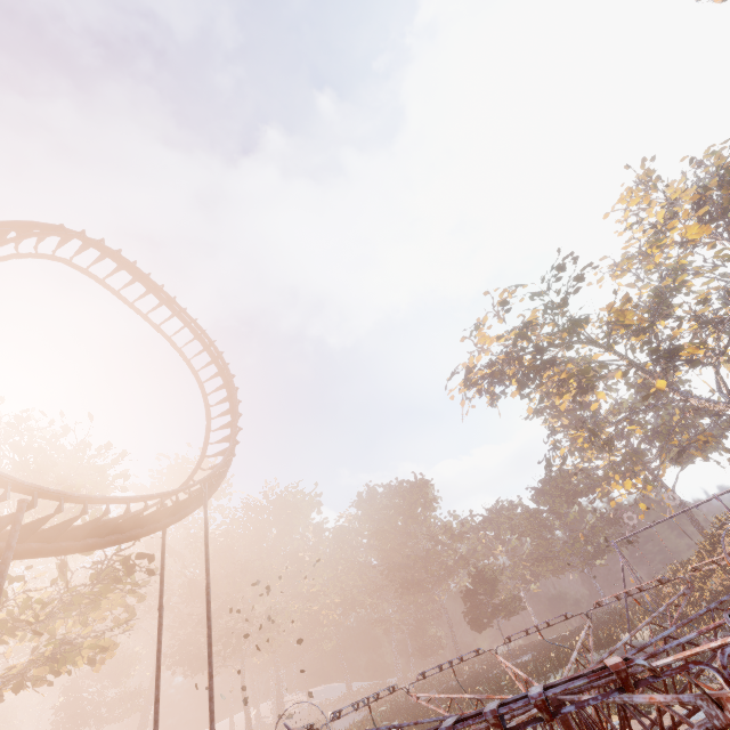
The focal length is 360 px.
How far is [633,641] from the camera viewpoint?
80.6ft

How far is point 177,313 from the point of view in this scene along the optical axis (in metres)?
20.8

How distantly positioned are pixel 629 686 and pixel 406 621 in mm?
84970

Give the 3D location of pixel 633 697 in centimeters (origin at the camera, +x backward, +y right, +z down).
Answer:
(-309, 228, 282)

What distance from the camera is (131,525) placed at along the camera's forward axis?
11.8m

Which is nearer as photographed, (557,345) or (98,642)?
(98,642)

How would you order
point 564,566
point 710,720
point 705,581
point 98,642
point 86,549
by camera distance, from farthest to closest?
point 564,566 → point 705,581 → point 98,642 → point 86,549 → point 710,720

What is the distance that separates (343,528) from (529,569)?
36.7m

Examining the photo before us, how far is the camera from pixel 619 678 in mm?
2100

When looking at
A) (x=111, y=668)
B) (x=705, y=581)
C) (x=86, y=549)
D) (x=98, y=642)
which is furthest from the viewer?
(x=111, y=668)

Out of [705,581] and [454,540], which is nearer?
[705,581]

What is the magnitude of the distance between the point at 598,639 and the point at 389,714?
70.2ft

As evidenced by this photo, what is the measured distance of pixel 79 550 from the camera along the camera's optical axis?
10094mm

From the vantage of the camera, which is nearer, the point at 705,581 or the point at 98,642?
the point at 98,642

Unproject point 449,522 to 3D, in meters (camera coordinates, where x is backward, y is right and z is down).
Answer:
(-65.50, 15.25, 28.35)

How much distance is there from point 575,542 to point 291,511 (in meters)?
46.2

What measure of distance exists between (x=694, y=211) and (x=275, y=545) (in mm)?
75896

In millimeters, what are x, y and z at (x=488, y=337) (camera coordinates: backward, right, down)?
(-31344, 10627, -2400)

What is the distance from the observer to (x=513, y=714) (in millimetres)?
5246

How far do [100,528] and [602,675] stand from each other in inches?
521

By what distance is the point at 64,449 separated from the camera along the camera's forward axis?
19.0m

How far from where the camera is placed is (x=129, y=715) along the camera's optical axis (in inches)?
1816

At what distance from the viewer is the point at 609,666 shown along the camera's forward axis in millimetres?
2123
